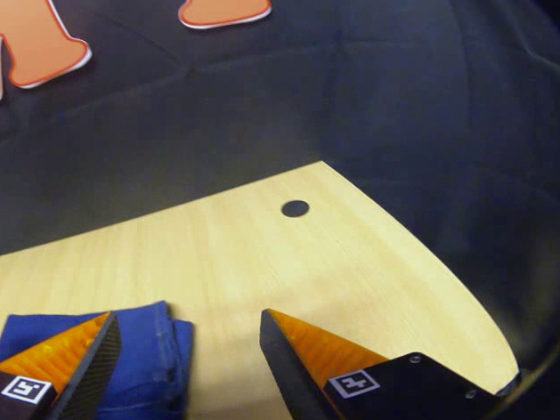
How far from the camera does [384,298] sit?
0.371 metres

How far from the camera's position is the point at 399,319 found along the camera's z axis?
1.112 feet

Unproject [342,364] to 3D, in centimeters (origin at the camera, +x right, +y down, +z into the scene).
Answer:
(3.2, 7.0, 10.1)

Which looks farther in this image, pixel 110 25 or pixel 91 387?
pixel 110 25

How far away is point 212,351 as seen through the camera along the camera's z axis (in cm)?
32.8

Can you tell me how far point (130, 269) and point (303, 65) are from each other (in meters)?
0.560

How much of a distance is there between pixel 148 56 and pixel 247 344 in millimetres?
524

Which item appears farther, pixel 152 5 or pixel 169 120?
pixel 169 120

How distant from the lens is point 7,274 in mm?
444

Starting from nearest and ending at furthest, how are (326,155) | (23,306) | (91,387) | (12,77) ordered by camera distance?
1. (91,387)
2. (12,77)
3. (23,306)
4. (326,155)

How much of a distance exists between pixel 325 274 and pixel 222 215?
256 millimetres

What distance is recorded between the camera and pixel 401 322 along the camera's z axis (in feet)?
1.099

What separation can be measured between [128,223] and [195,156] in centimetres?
23.6

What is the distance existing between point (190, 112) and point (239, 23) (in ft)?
0.708

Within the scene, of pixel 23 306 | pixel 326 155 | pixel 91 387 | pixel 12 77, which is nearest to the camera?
pixel 91 387

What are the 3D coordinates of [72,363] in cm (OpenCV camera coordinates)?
(-7.5, 7.4, 7.7)

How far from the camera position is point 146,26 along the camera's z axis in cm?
33.9

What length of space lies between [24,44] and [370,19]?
0.692 metres

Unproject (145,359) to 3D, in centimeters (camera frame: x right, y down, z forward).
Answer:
(-15.1, 22.2, 28.9)

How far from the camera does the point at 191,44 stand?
395 millimetres

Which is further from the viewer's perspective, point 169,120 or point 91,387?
point 169,120

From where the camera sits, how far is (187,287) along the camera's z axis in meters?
0.420

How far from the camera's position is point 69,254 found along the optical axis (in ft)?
1.641
